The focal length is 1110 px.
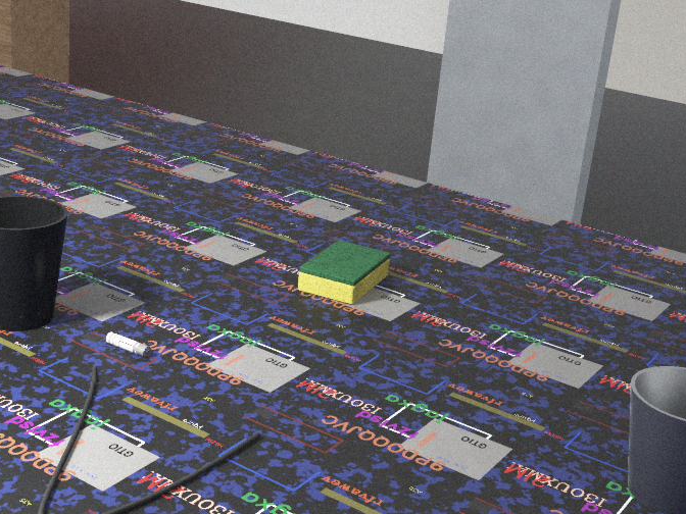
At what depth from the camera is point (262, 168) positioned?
1.54 meters

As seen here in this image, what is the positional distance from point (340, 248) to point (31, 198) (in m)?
0.34

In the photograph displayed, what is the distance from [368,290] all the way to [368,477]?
1.153 ft

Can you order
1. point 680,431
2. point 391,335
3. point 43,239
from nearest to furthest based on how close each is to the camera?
1. point 680,431
2. point 43,239
3. point 391,335

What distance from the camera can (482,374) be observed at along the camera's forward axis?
101.6cm

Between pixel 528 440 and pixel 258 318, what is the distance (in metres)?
0.30

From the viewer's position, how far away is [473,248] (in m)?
1.32

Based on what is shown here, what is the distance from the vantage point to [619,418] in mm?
964

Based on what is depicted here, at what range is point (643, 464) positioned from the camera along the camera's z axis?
0.83m

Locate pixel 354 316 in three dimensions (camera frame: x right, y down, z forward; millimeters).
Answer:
(12, 60, 1108)

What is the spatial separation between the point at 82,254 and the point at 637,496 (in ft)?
2.10

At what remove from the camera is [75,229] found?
4.124ft

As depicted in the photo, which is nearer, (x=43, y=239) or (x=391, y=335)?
(x=43, y=239)

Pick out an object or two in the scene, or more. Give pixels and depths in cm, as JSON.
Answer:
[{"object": "sponge", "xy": [343, 271], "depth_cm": 114.2}, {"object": "battery", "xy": [128, 345], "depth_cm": 98.7}, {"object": "cup", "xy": [16, 258], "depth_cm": 97.2}]

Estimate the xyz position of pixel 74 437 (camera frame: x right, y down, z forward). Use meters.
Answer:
(-0.206, 0.138, 0.844)

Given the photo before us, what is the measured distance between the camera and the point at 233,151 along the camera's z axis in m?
1.60

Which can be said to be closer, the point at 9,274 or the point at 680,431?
the point at 680,431

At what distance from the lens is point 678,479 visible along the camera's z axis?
2.674 feet
